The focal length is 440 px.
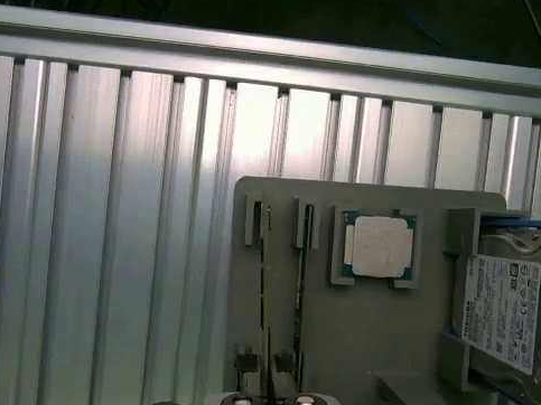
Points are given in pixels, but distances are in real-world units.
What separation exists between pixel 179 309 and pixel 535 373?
0.23 meters

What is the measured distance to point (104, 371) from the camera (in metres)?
0.31

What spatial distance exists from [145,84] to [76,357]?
20.9 cm

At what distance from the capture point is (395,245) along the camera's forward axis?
31.7cm

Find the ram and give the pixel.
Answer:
(268, 293)

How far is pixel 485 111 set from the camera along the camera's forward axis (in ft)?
1.16

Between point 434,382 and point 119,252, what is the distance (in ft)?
0.83

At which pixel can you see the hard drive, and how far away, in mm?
(513, 316), 257 mm

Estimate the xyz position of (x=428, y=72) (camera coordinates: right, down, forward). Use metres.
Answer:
(0.119, -0.098, 0.347)

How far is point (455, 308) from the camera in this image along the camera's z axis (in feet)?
1.05

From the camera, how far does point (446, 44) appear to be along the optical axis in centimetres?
119.2

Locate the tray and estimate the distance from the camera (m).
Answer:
(379,338), 0.325 m

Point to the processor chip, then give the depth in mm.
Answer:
(381, 247), 315 mm

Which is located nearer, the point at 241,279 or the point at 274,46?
the point at 241,279

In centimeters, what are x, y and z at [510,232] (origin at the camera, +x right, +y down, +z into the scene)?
(14.6, 1.9, 27.6)

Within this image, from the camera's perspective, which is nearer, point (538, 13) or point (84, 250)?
point (84, 250)

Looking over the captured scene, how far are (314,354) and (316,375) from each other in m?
0.02

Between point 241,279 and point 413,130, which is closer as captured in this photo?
point 241,279

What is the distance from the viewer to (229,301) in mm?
314

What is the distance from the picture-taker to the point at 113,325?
316mm

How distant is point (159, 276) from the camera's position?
322 millimetres
